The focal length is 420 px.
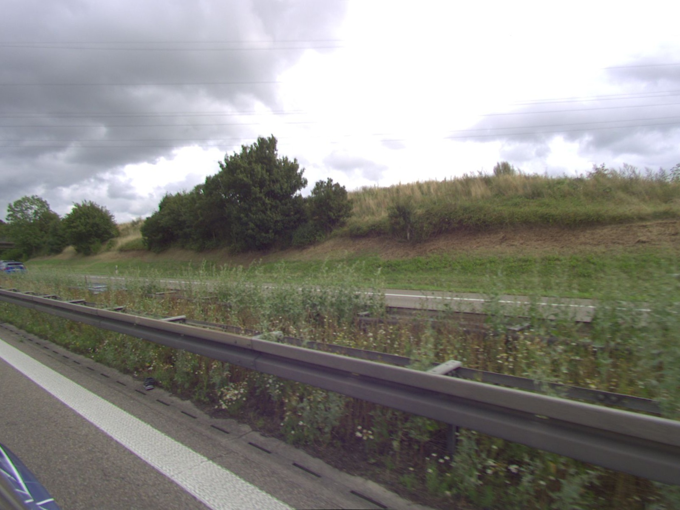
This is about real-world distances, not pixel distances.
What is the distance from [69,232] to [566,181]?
64654mm

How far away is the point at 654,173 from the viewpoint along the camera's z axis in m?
23.0

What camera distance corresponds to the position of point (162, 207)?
142 feet

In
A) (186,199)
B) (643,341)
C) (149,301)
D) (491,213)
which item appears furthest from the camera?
(186,199)

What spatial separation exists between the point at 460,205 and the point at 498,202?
3.38 meters

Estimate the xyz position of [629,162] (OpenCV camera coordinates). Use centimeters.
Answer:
(1527, -474, 2212)

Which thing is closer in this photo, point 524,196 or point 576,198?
point 576,198

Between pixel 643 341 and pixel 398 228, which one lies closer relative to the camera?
pixel 643 341

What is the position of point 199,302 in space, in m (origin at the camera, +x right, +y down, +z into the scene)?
(-2.78, 0.91, 8.44)

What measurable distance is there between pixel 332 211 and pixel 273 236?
5.07 metres

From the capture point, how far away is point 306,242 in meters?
30.8

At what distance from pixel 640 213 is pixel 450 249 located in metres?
8.43

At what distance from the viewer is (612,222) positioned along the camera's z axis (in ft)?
60.7

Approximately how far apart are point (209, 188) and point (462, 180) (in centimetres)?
2094

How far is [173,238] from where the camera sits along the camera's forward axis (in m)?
48.0

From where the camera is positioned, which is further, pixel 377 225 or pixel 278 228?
pixel 278 228

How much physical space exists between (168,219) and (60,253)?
156 feet

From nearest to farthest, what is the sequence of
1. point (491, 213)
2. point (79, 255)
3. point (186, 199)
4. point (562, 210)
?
point (562, 210)
point (491, 213)
point (186, 199)
point (79, 255)

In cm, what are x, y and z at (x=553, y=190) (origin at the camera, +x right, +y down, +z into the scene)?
(1255, -370, 2466)

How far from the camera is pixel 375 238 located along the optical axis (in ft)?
89.5

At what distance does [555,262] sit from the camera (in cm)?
1795

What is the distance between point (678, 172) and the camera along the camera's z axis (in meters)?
23.2

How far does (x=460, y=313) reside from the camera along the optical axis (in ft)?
15.2
